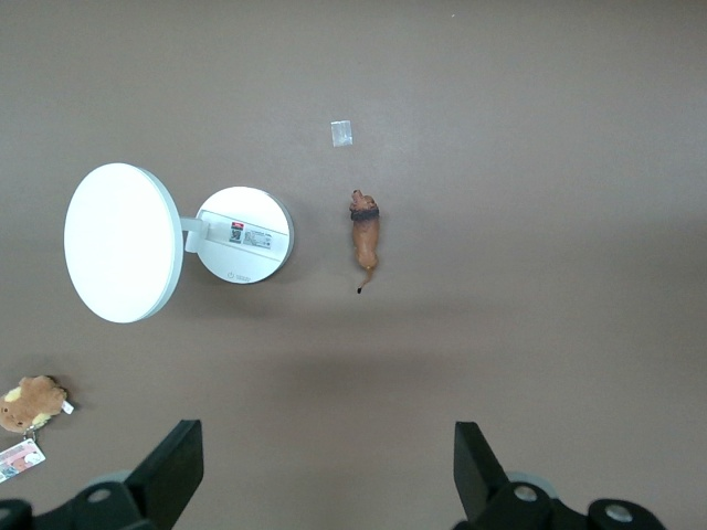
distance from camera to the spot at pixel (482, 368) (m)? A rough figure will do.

0.57 metres.

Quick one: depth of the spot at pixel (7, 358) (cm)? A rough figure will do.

57 centimetres.

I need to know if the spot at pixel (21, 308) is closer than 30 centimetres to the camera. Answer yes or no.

No.

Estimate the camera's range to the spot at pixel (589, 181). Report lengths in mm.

537 millimetres.

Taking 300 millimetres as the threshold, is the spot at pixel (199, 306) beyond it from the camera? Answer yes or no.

Yes.

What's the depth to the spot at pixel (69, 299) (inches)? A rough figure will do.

22 inches.

